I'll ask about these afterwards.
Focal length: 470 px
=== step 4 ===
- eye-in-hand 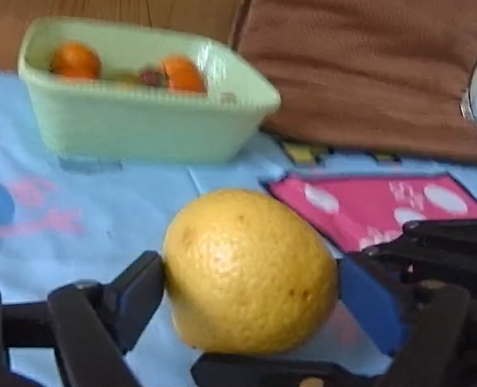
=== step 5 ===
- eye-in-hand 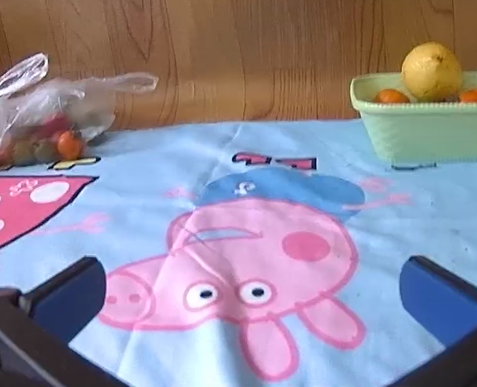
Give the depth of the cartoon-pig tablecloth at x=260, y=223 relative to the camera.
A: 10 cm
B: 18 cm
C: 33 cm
C

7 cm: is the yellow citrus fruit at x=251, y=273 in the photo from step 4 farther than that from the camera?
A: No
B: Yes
B

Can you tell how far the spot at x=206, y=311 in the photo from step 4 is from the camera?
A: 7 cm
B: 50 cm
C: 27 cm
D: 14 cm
D

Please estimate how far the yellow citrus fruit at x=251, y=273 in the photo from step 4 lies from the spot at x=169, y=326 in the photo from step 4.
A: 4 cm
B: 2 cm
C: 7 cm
C

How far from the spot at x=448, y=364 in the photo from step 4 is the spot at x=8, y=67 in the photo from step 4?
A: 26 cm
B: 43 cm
B

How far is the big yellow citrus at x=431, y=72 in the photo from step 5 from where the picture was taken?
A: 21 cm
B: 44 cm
B

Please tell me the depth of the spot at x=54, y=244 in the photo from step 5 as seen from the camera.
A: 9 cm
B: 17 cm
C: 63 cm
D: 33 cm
D

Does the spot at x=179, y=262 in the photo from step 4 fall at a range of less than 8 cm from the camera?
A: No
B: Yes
A

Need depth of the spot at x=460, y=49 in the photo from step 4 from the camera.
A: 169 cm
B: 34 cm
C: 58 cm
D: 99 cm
C

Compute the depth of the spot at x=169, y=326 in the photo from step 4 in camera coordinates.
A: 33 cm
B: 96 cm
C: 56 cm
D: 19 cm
D

